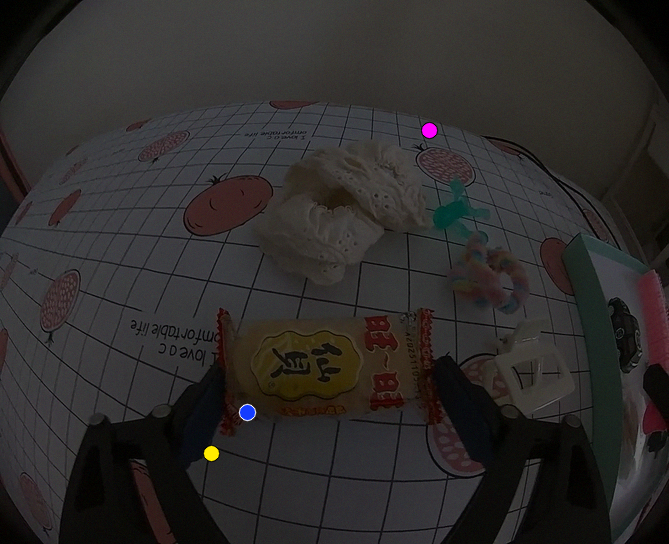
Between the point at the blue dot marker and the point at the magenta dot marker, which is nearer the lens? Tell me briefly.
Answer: Going with the point at the blue dot marker.
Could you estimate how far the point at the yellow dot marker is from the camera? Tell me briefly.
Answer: It's 9.5 cm away.
